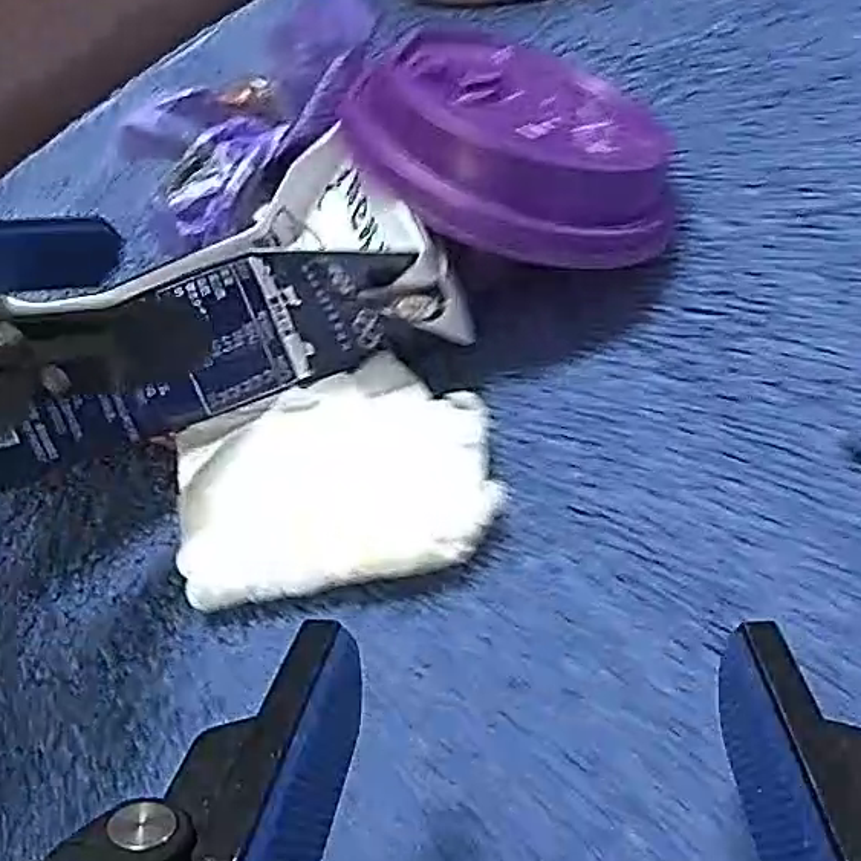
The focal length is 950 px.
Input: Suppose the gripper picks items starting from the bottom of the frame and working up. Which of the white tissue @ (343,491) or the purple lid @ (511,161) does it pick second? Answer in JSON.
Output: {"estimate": "the purple lid"}
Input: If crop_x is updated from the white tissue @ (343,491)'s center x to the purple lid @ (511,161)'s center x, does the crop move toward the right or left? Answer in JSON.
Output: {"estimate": "right"}
